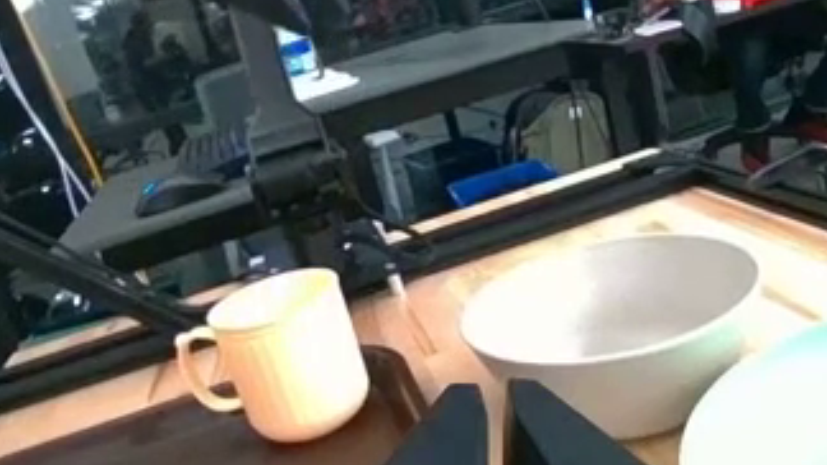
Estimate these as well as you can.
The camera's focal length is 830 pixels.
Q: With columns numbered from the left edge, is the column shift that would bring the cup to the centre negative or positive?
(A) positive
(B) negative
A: (A) positive
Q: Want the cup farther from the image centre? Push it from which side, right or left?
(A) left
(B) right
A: (B) right
